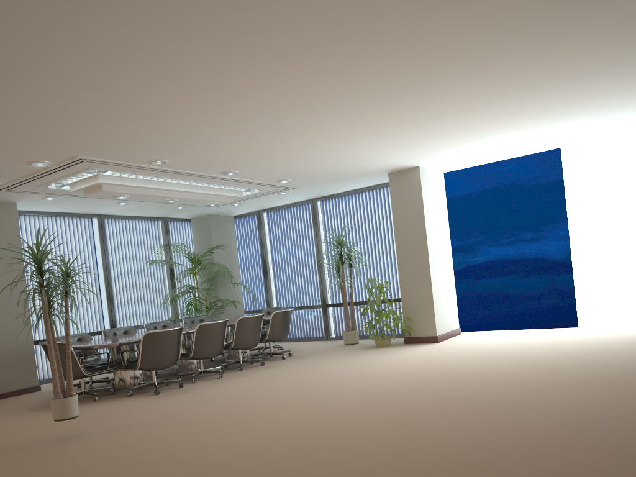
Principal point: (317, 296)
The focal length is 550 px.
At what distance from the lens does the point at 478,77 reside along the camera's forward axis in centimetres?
529

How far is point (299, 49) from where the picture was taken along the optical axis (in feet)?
13.8

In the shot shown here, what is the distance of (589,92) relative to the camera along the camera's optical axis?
6146 millimetres

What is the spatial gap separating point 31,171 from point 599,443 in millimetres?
6902

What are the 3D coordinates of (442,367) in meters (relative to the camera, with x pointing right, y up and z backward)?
(1.58, -0.90, -6.95)

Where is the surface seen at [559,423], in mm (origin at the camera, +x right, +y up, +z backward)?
(1803, -948, -4082)

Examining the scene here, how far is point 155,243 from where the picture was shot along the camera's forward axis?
11.9 meters

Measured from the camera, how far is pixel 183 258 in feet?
41.3

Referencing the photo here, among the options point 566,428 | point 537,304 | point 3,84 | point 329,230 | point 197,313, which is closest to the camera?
point 566,428

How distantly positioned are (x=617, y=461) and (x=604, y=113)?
18.2 feet

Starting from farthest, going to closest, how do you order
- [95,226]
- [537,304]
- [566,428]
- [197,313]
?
1. [537,304]
2. [197,313]
3. [95,226]
4. [566,428]

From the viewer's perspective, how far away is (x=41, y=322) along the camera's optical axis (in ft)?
32.0

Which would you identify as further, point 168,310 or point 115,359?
point 168,310

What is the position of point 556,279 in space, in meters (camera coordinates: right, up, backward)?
(14.49, 1.07, -33.31)

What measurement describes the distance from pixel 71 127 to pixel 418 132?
13.5 ft

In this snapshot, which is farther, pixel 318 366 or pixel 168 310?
pixel 168 310

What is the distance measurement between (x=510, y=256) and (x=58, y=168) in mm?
31116

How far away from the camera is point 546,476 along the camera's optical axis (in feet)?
10.3

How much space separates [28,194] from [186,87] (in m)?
4.76

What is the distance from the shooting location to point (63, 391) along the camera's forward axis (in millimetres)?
5335

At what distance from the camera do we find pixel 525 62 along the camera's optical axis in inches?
197

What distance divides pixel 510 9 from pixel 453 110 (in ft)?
7.70

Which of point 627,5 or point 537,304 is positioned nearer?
point 627,5
